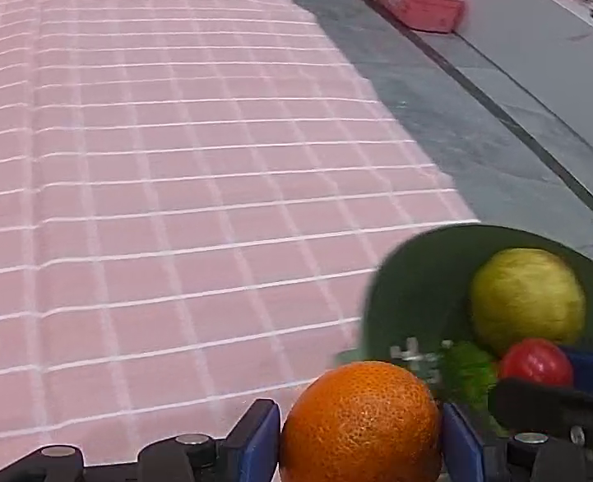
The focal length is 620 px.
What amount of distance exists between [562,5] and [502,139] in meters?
0.518

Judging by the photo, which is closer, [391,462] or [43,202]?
[391,462]

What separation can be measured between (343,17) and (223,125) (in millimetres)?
1547

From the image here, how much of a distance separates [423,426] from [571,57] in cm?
175.1

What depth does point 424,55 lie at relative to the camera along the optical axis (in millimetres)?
1803

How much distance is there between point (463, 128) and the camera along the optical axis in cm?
149.2

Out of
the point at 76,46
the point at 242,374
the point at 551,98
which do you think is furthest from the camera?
the point at 551,98

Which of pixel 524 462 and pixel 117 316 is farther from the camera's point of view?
pixel 117 316

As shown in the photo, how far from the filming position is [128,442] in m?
0.287

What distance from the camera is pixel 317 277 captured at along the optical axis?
0.402 meters

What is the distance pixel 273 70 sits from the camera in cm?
61.9

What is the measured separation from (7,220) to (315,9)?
5.687ft

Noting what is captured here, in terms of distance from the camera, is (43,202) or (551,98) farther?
(551,98)

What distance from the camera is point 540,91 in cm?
173.1

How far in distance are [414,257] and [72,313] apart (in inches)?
7.78

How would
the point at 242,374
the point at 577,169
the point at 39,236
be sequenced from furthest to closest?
the point at 577,169 > the point at 39,236 > the point at 242,374

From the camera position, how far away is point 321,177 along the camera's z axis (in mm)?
489

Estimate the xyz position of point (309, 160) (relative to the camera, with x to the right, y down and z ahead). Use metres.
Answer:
(0.010, -0.066, 0.503)

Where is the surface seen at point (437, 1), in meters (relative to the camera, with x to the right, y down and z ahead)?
(0.453, -0.804, 1.903)

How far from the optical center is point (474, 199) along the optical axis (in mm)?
1257

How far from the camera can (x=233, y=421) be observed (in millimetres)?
309

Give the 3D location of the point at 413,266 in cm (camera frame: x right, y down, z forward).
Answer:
(6.2, 1.3, 32.6)

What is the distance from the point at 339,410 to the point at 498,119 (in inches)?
62.29
